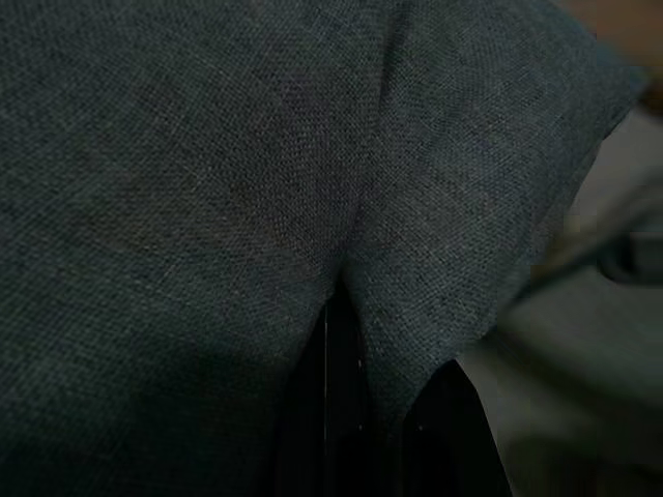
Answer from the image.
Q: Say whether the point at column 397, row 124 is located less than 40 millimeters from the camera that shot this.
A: Nope.
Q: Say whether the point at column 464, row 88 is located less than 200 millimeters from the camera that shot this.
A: Yep.
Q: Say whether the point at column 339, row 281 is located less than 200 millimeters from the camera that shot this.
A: Yep.
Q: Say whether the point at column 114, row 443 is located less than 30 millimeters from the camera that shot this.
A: Nope.
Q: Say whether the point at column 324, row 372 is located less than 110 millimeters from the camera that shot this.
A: Yep.
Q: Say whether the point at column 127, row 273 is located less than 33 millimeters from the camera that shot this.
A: Nope.
